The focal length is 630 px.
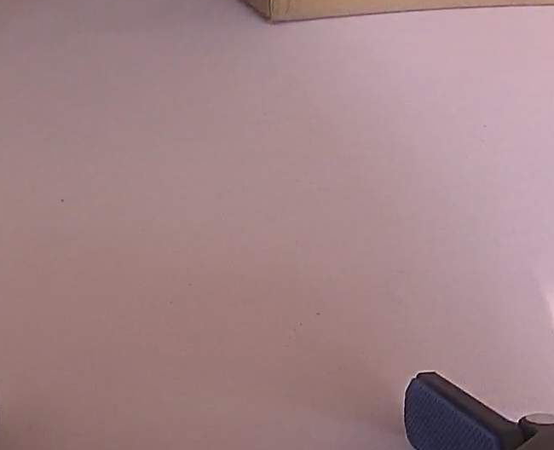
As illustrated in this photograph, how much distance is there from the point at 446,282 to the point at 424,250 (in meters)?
0.015

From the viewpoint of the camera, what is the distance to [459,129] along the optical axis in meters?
0.276

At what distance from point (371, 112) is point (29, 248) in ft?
0.525

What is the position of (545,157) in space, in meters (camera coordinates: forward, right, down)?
(0.262, 0.119, -0.030)

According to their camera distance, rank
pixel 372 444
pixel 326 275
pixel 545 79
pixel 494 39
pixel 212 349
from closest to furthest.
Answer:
pixel 372 444 < pixel 212 349 < pixel 326 275 < pixel 545 79 < pixel 494 39

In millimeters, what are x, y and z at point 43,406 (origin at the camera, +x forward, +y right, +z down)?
(151, -59, 47)

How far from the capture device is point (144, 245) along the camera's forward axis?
205mm

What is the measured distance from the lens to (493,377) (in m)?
0.168

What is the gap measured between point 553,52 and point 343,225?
0.236 metres

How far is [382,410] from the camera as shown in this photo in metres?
0.158

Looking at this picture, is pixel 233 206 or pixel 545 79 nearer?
pixel 233 206

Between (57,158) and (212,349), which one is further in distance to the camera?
(57,158)

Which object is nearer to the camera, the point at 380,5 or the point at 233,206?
the point at 233,206

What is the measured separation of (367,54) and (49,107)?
0.168m

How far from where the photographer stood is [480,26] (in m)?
0.382

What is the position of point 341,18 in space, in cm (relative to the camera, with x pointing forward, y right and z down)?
(37.4, 4.1, -12.5)

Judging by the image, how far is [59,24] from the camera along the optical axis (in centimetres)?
35.9

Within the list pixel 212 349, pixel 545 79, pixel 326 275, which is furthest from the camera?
pixel 545 79

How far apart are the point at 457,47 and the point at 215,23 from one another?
14.2 centimetres

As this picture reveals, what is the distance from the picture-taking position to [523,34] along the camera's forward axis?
1.248ft

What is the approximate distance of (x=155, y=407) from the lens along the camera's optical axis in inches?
6.09

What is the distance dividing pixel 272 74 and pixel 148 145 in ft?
0.279

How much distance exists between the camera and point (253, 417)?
0.507 ft
